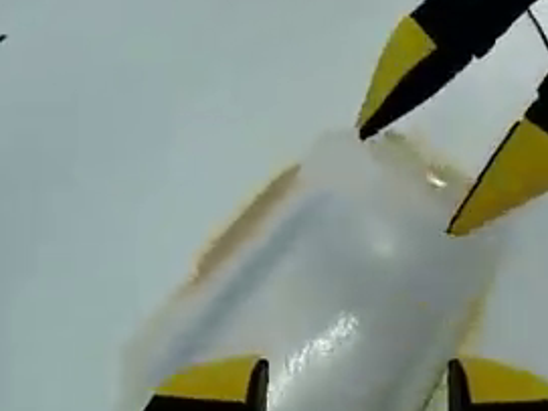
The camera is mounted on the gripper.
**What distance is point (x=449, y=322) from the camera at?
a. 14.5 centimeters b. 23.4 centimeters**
b

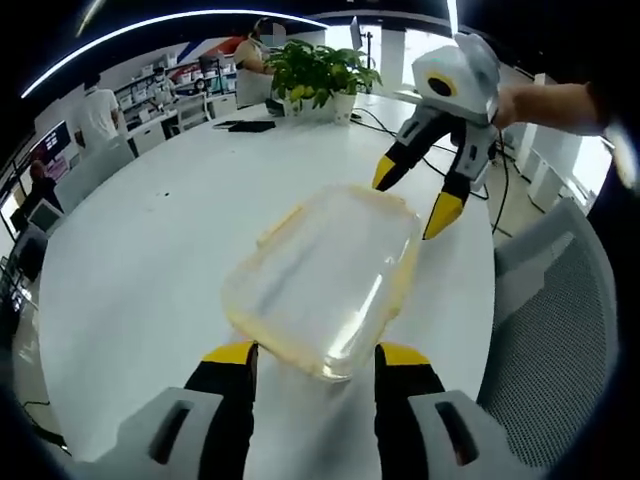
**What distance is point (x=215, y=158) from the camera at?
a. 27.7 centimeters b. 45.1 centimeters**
b

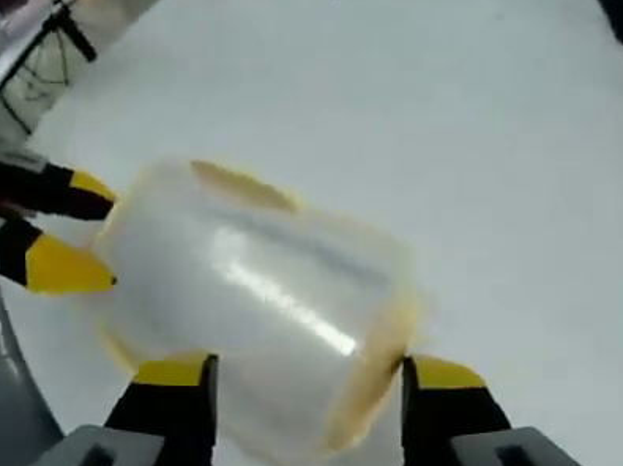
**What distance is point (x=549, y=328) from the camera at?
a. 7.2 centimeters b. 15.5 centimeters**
b

